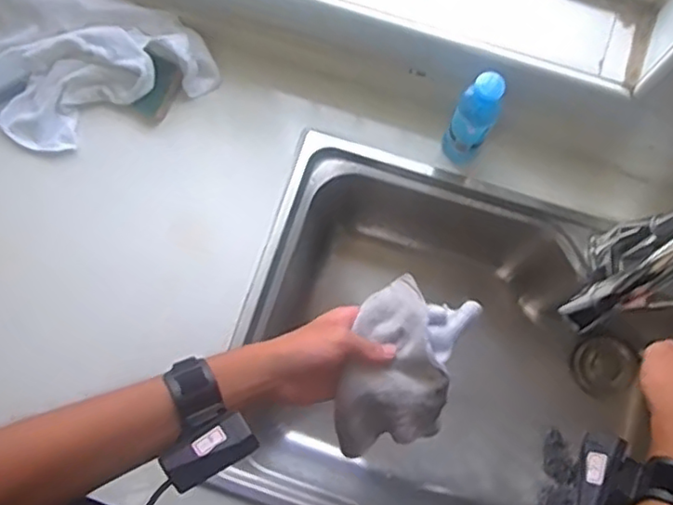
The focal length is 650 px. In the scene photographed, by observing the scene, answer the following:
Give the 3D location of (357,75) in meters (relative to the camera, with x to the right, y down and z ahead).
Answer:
(0.029, -0.249, 0.909)

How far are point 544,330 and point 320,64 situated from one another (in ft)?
1.77

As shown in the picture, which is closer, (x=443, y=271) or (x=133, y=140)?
(x=133, y=140)

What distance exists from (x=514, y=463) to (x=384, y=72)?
0.59 meters

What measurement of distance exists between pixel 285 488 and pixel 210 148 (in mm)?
448

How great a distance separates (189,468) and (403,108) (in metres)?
0.61

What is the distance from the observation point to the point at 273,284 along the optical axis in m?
0.80

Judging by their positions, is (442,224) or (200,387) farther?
(442,224)

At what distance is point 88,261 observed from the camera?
2.931 ft

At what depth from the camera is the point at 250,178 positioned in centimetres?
88.2

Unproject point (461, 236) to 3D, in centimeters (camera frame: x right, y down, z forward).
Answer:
(19.6, -2.6, 101.5)

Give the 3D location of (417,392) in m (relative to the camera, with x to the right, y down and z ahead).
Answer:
(0.072, 0.123, 0.570)

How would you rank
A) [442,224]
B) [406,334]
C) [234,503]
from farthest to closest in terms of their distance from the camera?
[442,224]
[234,503]
[406,334]

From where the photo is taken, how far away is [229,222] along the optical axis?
89.3cm

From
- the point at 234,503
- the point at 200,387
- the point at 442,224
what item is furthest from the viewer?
the point at 442,224

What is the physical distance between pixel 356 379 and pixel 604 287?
218 mm

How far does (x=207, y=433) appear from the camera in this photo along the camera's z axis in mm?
489

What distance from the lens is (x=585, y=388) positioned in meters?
0.99

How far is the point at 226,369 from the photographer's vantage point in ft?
1.74

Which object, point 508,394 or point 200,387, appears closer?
point 200,387

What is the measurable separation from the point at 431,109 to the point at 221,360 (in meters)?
0.53

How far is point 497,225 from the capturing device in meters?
0.99

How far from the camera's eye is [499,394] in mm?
1058
